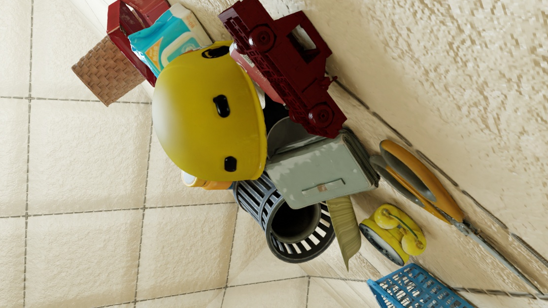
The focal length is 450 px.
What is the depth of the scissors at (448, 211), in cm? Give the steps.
Edge pixels: (376, 155), (542, 293)
Physical size parallel to the image plane ≈ 23.5 cm
Size in the image = √((542 − 376)² + (293 − 155)²) = 216 px
Distance = focal length × physical size ÷ size in the image = 450 × 23.5 ÷ 216 = 49.0 cm
